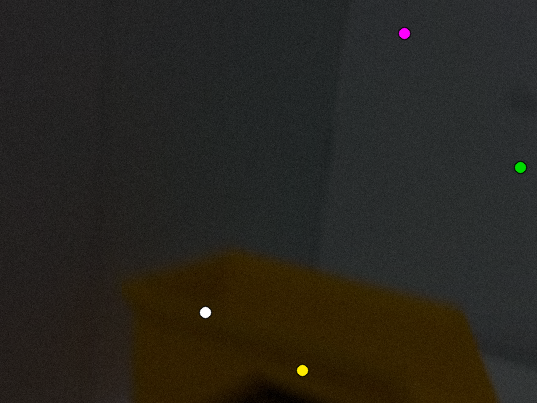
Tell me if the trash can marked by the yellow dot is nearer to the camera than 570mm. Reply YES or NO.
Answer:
YES.
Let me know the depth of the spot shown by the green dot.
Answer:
~783mm.
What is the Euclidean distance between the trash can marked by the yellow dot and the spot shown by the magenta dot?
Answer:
~508mm.
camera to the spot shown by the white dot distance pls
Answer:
~430mm.
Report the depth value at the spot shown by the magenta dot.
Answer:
~815mm.
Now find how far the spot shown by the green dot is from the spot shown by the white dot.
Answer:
~475mm.
